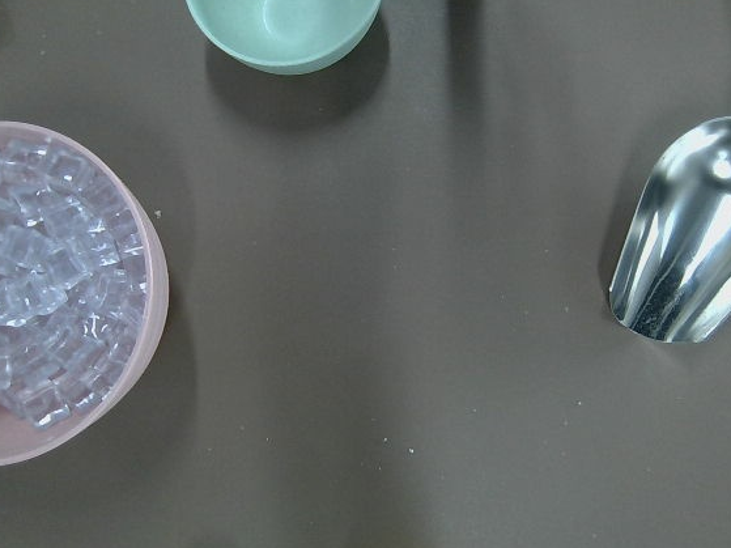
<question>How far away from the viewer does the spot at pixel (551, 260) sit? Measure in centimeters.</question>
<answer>It's about 41.1 centimeters away.</answer>
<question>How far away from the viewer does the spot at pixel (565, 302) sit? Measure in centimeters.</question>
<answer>It's about 40.7 centimeters away.</answer>
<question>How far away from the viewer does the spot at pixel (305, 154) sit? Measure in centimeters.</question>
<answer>It's about 43.6 centimeters away.</answer>
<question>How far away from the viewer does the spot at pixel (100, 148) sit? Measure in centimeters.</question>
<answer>It's about 45.3 centimeters away.</answer>
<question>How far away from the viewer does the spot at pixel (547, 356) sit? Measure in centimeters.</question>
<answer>It's about 40.5 centimeters away.</answer>
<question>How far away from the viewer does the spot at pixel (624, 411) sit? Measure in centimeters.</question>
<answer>It's about 39.7 centimeters away.</answer>
